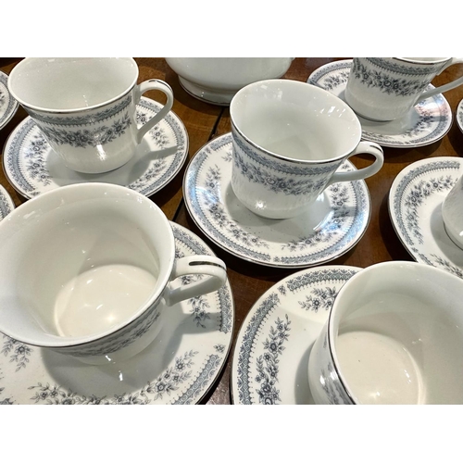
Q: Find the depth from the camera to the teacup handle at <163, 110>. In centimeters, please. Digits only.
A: 35.4
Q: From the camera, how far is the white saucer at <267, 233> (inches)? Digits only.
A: 12.8
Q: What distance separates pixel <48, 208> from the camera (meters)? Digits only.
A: 0.270
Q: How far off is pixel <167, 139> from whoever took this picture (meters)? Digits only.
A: 0.374
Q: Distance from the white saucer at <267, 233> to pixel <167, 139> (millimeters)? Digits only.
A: 115
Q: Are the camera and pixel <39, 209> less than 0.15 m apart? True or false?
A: false
